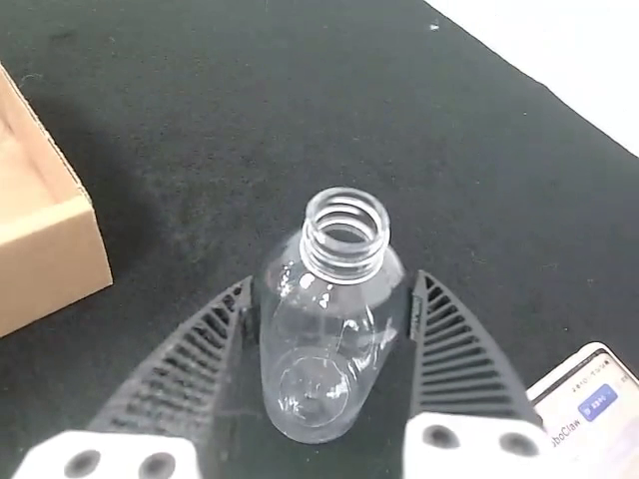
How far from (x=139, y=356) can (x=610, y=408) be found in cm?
20.5

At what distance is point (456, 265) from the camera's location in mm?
236

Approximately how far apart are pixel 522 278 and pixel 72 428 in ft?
0.704

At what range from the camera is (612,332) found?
8.95 inches

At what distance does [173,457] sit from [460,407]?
0.053 m

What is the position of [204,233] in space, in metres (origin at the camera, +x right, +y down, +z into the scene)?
(-0.054, -0.001, 0.221)

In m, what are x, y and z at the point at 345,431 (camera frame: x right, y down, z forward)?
(0.012, 0.075, 0.173)

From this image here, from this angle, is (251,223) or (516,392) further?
(251,223)

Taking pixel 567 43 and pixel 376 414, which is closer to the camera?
pixel 376 414

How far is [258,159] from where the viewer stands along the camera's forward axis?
25.6 cm

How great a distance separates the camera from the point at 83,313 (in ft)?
0.614

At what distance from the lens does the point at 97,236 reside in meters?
0.168

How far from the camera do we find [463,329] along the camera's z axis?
0.365 feet

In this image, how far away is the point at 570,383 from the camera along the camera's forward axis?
0.674 ft

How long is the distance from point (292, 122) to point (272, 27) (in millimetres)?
104

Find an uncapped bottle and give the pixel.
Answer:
[329, 329]

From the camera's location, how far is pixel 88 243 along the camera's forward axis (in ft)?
0.553
